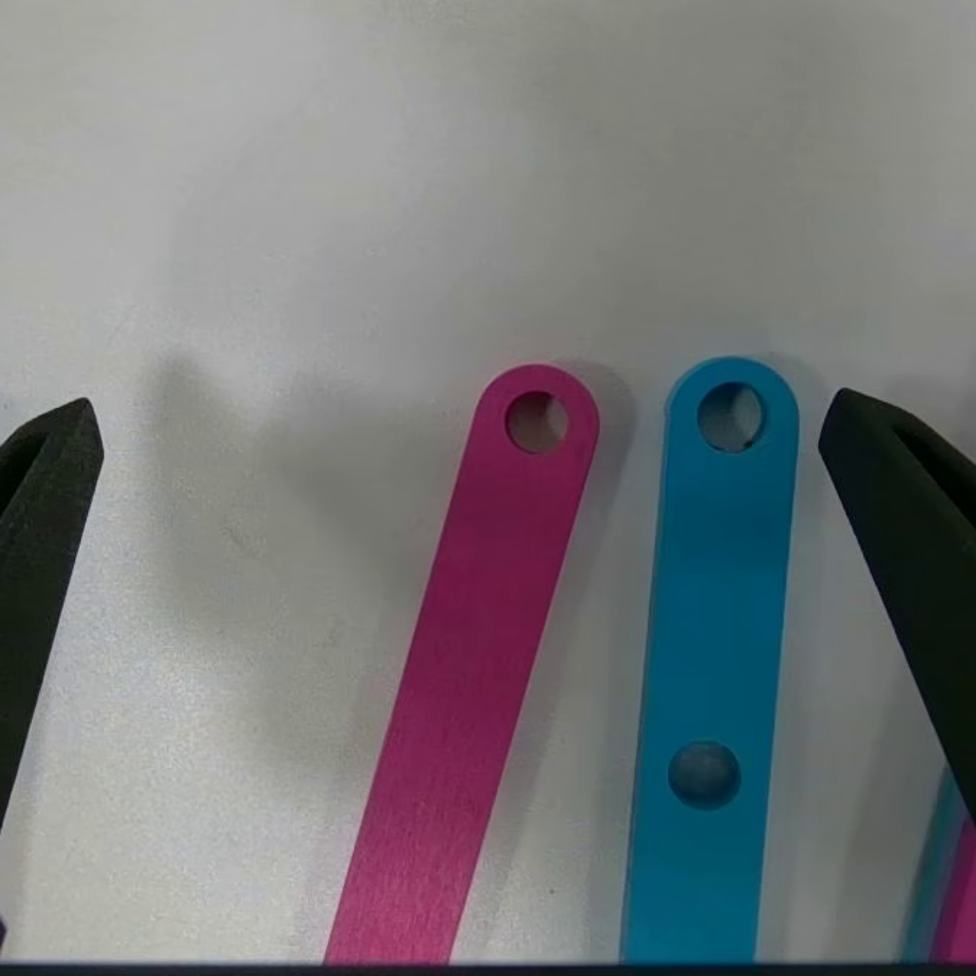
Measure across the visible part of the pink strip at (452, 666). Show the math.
True size ≈ 1.8 cm
Endpoints: (409, 654), (528, 688)
Apparent size = √((528 - 409)² + (688 - 654)²) = 124 px
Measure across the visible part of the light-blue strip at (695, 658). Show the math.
True size ≈ 1.9 cm
Endpoints: (647, 655), (780, 666)
Apparent size = √((780 - 647)² + (666 - 655)²) = 133 px
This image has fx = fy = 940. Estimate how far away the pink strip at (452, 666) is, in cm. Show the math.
Distance from the camera = focal length · true size / apparent size = 940 · 1.8 / 124 = 13.6 cm
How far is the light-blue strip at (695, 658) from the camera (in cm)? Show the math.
Distance from the camera = focal length · true size / apparent size = 940 · 1.9 / 133 = 13.4 cm
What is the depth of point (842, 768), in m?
0.135
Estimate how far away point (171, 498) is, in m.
0.150
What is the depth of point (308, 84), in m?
0.147
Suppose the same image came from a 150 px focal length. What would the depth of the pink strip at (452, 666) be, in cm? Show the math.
Distance from the camera = focal length · true size / apparent size = 150 · 1.8 / 124 = 2.2 cm
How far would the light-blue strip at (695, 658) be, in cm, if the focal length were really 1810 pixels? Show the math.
Distance from the camera = focal length · true size / apparent size = 1810 · 1.9 / 133 = 25.9 cm
